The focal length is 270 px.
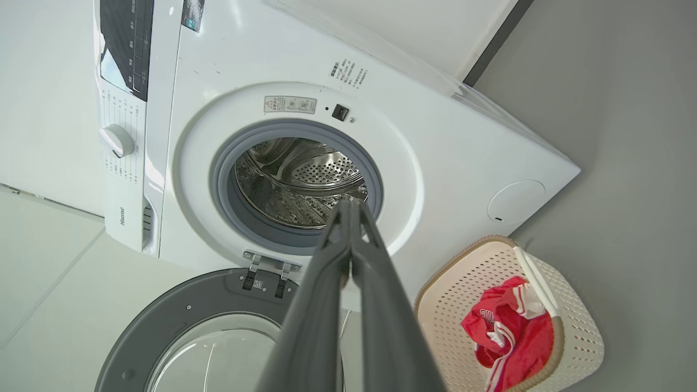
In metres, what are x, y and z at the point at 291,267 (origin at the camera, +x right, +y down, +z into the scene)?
(-0.138, 0.182, 0.671)

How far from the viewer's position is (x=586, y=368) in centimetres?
36.5

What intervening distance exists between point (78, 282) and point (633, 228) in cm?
173.7

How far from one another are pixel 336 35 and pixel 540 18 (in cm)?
76.7

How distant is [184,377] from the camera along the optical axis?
1.637 feet

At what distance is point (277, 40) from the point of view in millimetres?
352

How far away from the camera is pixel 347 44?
1.171 ft

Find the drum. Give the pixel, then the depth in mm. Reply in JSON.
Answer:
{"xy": [303, 179], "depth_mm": 946}

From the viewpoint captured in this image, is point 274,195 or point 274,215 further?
point 274,195

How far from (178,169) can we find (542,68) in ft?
2.978

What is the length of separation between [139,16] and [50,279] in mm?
1291

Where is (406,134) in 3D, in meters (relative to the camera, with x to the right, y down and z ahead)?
(0.099, -0.098, 0.437)

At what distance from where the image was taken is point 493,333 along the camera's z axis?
0.447 metres

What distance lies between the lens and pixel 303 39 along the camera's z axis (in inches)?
13.86

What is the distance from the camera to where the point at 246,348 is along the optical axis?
55.3cm

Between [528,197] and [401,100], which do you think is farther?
[528,197]

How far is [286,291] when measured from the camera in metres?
0.629

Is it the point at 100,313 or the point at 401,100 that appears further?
the point at 100,313
